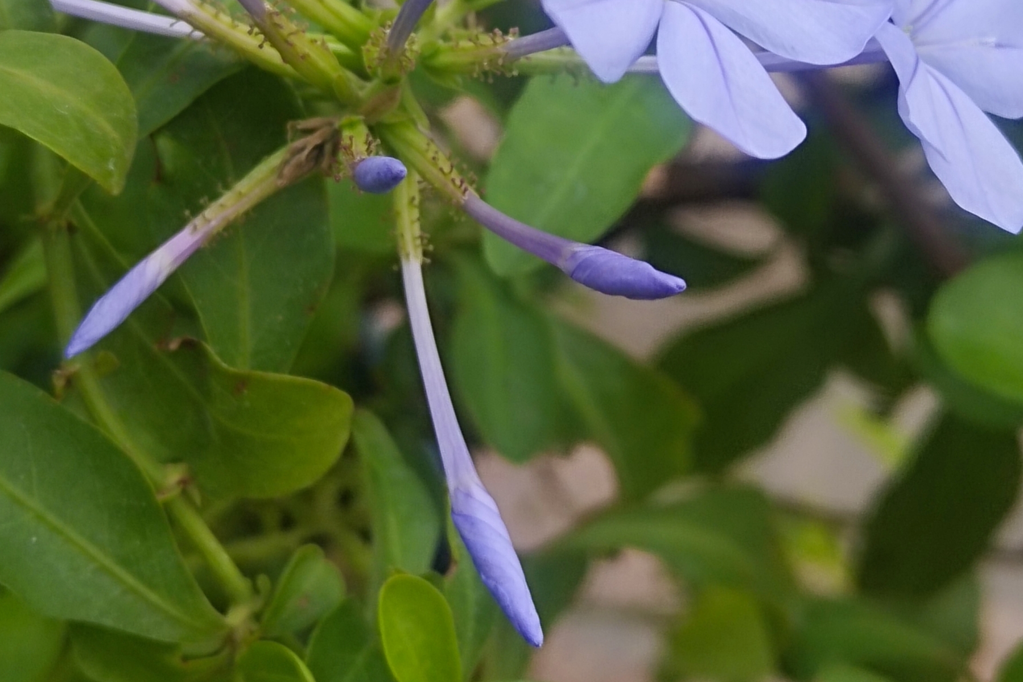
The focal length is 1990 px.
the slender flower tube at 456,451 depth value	14.8cm.
